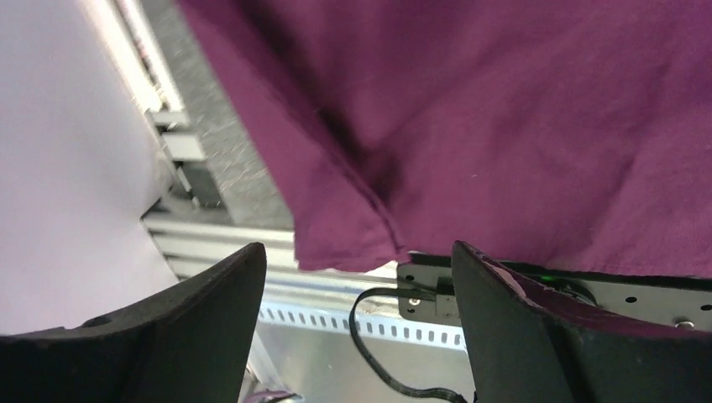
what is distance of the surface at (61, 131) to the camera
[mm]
Approx. 238 millimetres
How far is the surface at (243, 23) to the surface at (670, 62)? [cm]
Approx. 18.5 centimetres
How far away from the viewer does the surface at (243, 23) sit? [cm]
Approx. 16.5 centimetres
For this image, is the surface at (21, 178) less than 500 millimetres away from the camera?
Yes
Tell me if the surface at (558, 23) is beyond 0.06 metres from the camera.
Yes
